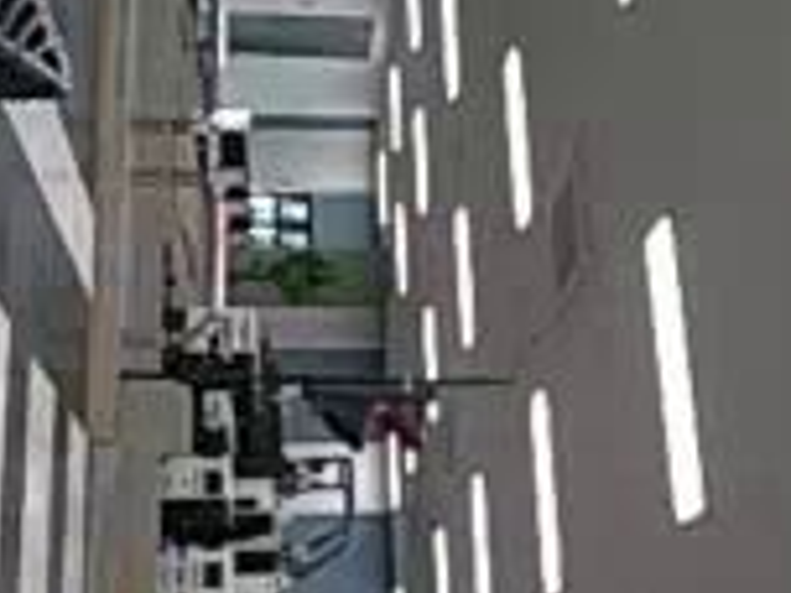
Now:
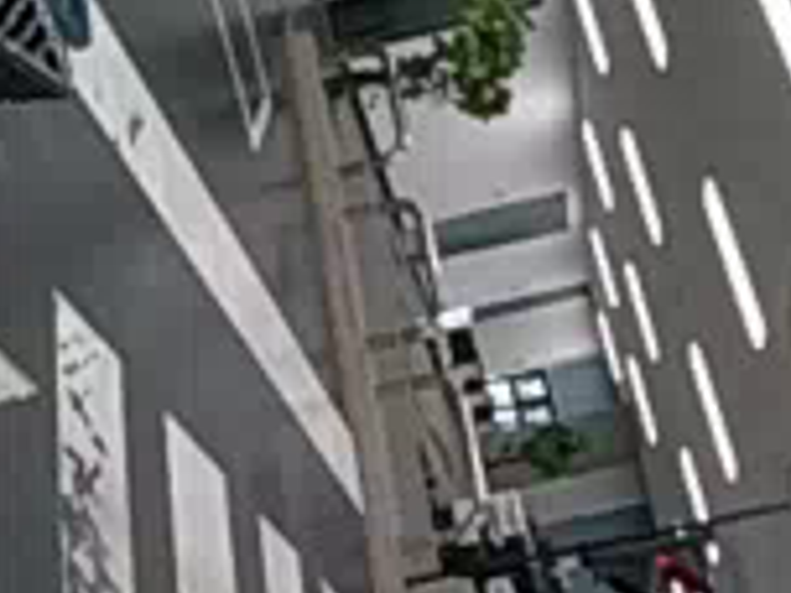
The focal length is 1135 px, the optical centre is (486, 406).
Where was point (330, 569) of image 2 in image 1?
[43, 346]
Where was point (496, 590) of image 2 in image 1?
[213, 403]
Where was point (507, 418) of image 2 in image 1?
[263, 235]
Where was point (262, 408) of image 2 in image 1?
[2, 162]
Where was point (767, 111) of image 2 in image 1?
out of view
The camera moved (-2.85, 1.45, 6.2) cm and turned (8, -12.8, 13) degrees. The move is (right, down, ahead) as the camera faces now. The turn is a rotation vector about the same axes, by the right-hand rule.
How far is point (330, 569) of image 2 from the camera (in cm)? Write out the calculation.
Match in image 1: (43, 346)
Lens distortion: small
With the camera's turn undone = (43, 346) rotated by (-8, 12.8, -13) degrees = (328, 571)
Disparity in x = 328 - 330 = -2 px, too small to triangulate
Depth: about 551.3 cm
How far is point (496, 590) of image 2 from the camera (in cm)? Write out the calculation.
Match in image 1: (213, 403)
Lens distortion: small
With the camera's turn undone = (213, 403) rotated by (-8, 12.8, -13) degrees = (492, 592)
Disparity in x = 492 - 496 = -4 px, too small to triangulate
Depth: about 947.2 cm
